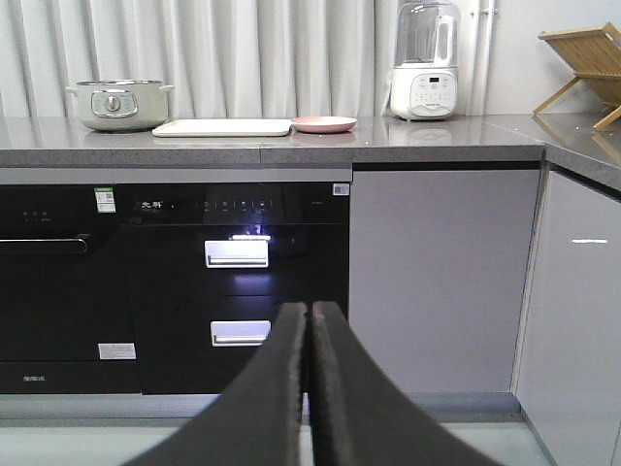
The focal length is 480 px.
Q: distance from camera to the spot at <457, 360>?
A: About 53.9 in.
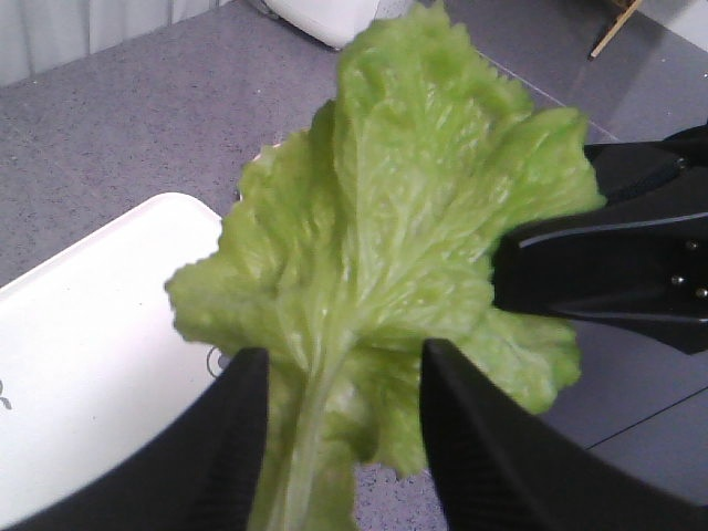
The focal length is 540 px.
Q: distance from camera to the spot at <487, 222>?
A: About 5.8 in.
